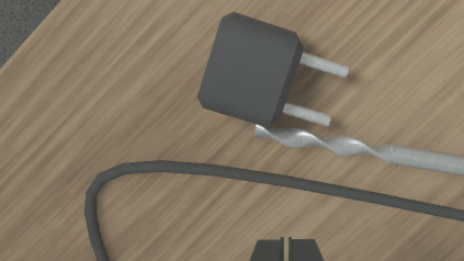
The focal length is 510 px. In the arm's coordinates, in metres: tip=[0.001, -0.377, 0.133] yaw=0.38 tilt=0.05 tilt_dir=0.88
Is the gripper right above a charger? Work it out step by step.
Charger: at (258, 71)
Where the gripper would land: (274, 118)
Error right in the picture ≈ -0.005 m
Error up in the picture ≈ 0.025 m
Picture right, in the arm's axes = (cos(yaw), sin(yaw)) = (cos(0.38), sin(0.38)) = (0.929, 0.371)
Picture up, in the arm's axes = (-sin(yaw), cos(yaw)) = (-0.371, 0.929)
Move = error right × picture right + error up × picture up = -0.005 × (0.929, 0.371) + 0.025 × (-0.371, 0.929) = (-0.014, 0.021) m
Goal = tip + move = (0.001, -0.377) + (-0.014, 0.021) = (-0.013, -0.356) m
Distance to move = √((-0.014)² + 0.021²) = 0.025 m
Lined up (within 0.02 m)? 0.025 ≥ 0.02, so no
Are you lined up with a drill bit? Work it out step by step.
Drill bit: at (386, 152)
Where the gripper would land: (274, 118)
Error right in the picture ≈ 0.042 m
Error up in the picture ≈ -0.013 m
Picture right, in the arm's axes = (cos(yaw), sin(yaw)) = (cos(0.38), sin(0.38)) = (0.929, 0.371)
Picture up, in the arm's axes = (-sin(yaw), cos(yaw)) = (-0.371, 0.929)
Move = error right × picture right + error up × picture up = 0.042 × (0.929, 0.371) + (-0.013) × (-0.371, 0.929) = (0.044, 0.004) m
Goal = tip + move = (0.001, -0.377) + (0.044, 0.004) = (0.045, -0.373) m
Distance to move = √(0.044² + 0.004²) = 0.044 m
Lined up (within 0.02 m)? 0.044 ≥ 0.02, so no
